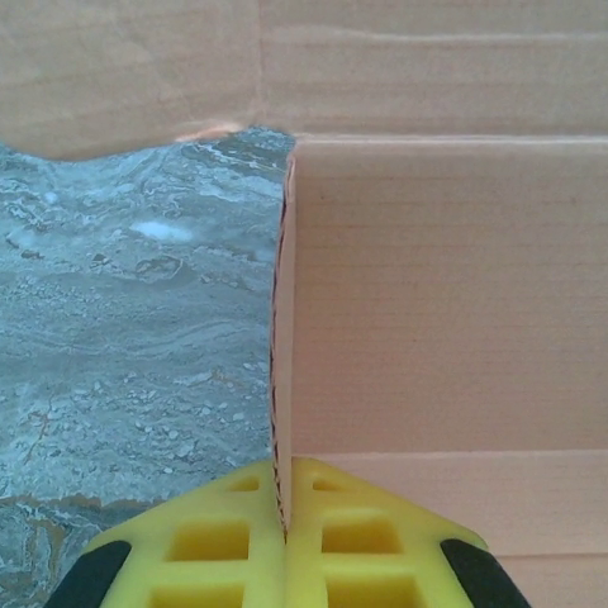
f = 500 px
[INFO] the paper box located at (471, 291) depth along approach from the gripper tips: 16 millimeters
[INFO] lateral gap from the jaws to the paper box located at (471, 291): right by 35 millimeters
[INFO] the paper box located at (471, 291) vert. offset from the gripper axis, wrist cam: up by 34 millimeters
